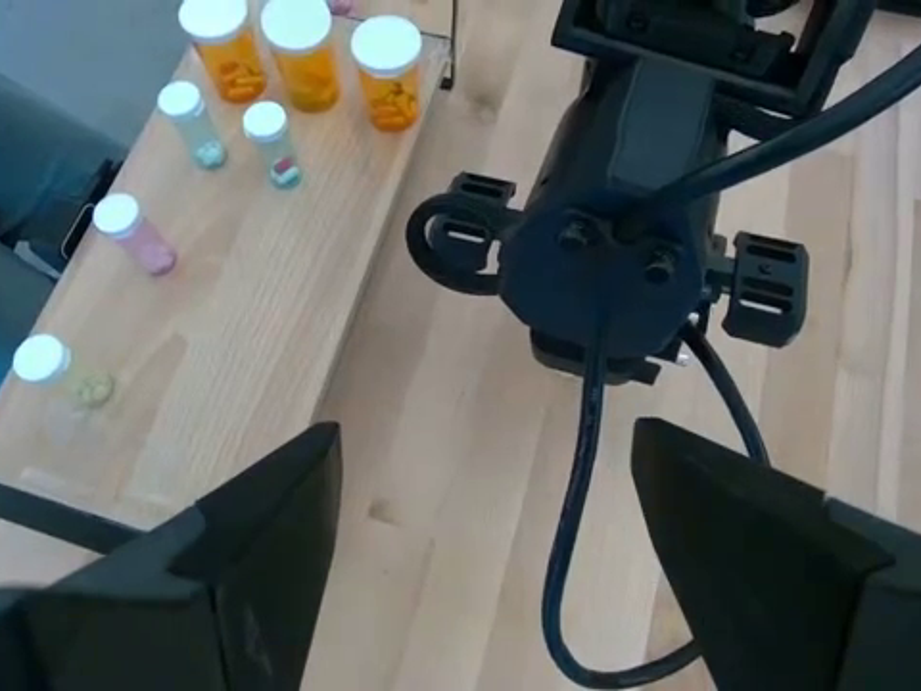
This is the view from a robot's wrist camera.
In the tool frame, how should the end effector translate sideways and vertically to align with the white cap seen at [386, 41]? Left: 44 mm, up: 96 mm.
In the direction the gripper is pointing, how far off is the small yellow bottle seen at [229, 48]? Approx. 362 mm.
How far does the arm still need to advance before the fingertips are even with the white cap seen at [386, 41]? Approx. 344 mm.
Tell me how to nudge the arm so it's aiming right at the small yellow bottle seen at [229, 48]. Left: 152 mm, up: 94 mm.
